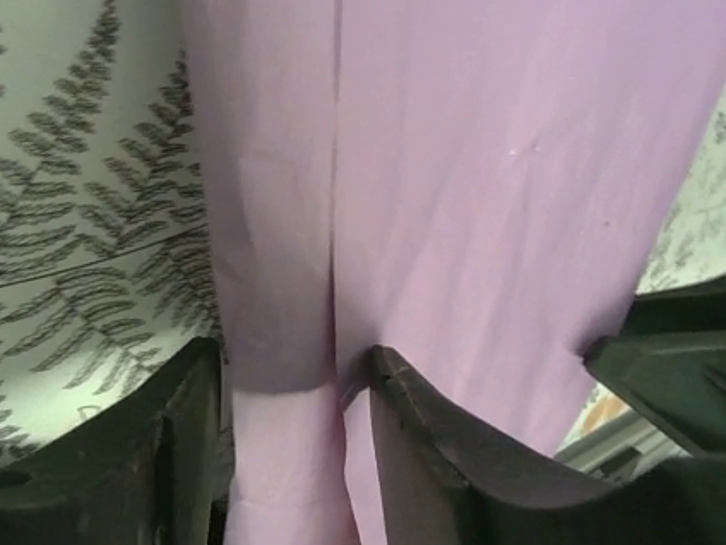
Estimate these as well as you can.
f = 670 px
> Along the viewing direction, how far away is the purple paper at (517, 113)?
about 7.6 inches
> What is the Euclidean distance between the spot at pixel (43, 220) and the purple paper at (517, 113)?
about 5.2 inches
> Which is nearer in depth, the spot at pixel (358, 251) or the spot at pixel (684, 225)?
the spot at pixel (358, 251)
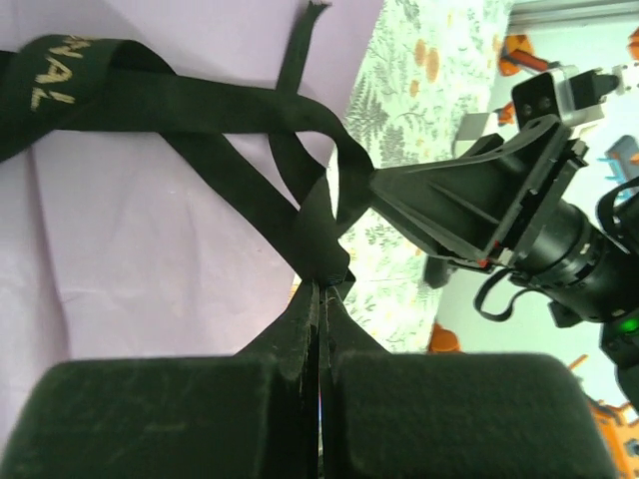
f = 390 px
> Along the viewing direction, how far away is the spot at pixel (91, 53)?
about 5.2 inches
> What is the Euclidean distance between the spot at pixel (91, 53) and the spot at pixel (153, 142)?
about 1.9 inches
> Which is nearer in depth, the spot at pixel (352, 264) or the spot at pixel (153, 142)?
the spot at pixel (153, 142)
